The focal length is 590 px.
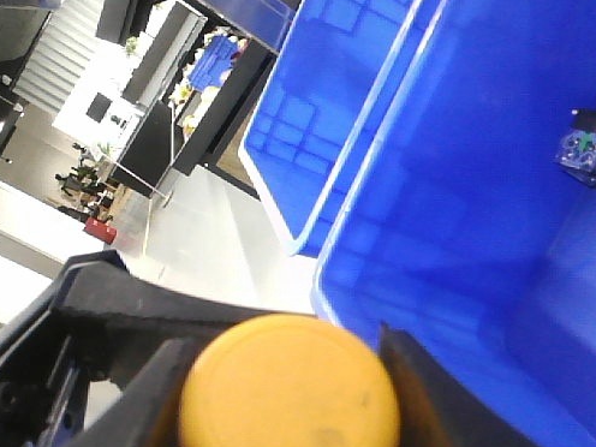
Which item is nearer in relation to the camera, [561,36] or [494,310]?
[561,36]

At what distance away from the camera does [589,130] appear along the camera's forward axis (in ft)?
1.208

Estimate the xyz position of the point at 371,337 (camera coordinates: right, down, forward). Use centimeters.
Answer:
(4.6, 7.1, 37.3)

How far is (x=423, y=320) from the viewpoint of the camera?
1.432 ft

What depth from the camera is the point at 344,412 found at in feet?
0.318

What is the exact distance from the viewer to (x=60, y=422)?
0.158 metres

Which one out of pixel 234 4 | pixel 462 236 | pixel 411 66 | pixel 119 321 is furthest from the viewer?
pixel 234 4

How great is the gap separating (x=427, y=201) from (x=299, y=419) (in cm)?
33.9

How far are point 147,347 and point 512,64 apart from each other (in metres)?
0.331

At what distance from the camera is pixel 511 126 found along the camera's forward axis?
41.4 centimetres

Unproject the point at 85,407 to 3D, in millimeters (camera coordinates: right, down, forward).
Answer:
(-64, 55, 177)

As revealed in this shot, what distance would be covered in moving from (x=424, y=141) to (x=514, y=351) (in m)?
0.172

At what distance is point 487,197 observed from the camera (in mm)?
428

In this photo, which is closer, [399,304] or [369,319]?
[369,319]

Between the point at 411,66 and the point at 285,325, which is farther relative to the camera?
the point at 411,66

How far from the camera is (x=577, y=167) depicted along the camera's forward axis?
370 millimetres

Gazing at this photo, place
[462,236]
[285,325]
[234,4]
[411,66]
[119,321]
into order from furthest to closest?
[234,4], [462,236], [411,66], [119,321], [285,325]

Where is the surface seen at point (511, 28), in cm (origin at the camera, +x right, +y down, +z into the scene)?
(13.8, -12.7, 39.2)

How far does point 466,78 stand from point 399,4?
49.2 cm

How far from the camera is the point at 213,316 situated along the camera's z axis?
6.26 inches

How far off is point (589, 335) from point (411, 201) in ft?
0.465

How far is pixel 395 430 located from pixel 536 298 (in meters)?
0.382

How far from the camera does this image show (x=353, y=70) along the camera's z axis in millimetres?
857
